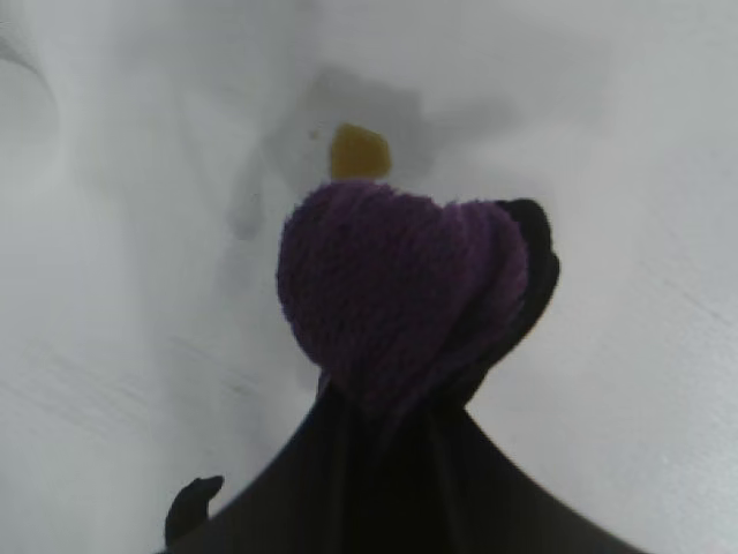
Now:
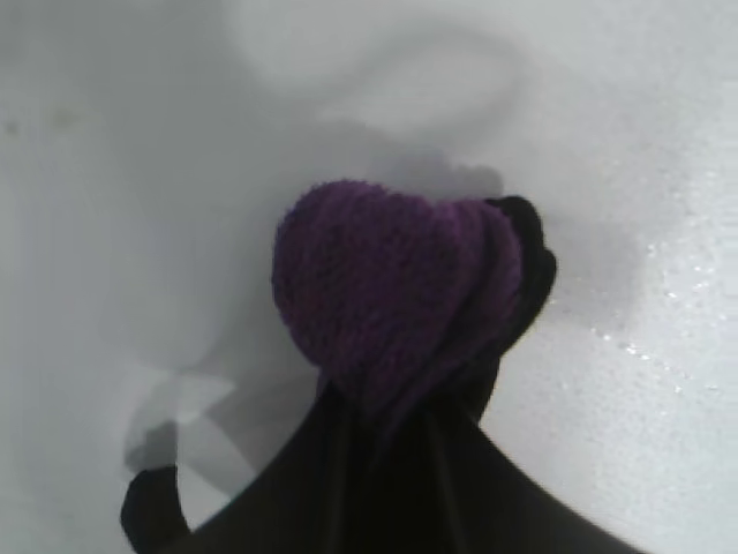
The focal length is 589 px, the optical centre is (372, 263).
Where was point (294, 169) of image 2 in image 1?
[473, 180]
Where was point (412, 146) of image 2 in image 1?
[555, 170]
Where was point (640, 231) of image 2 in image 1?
[713, 240]
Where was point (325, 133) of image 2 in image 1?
[497, 158]
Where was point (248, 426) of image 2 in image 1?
hidden
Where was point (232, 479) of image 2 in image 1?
hidden
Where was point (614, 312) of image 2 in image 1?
[691, 297]
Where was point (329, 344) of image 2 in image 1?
moved
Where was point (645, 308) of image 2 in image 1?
[715, 297]
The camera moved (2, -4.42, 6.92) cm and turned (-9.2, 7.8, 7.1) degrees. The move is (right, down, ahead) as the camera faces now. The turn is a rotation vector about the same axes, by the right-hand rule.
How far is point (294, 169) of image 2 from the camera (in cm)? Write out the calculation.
Same point in image 1: (473, 180)
Lens distortion: small
Corrected for the turn = (473, 180) rotated by (9.2, -7.8, -7.1) degrees = (377, 75)
Parallax in y = 75 − 169 = -94 px
Pixels from centre = 75 − 263 = -188 px
Depth = (focal length × move down − pixels from centre × move ahead) / parallax = (589 × (-4.42) − (-188) × 6.92) / (-94) = (-2603.38 − (-1300.96)) / (-94) = -1302.42 / (-94) = 13.9 cm
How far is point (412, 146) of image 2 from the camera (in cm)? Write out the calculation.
Same point in image 1: (555, 170)
Lens distortion: small
Corrected for the turn = (555, 170) rotated by (9.2, -7.8, -7.1) degrees = (457, 57)
Parallax in y = 57 − 146 = -89 px
Pixels from centre = 57 − 263 = -206 px
Depth = (focal length × move down − pixels from centre × move ahead) / parallax = (589 × (-4.42) − (-206) × 6.92) / (-89) = (-2603.38 − (-1425.52)) / (-89) = -1177.86 / (-89) = 13.2 cm
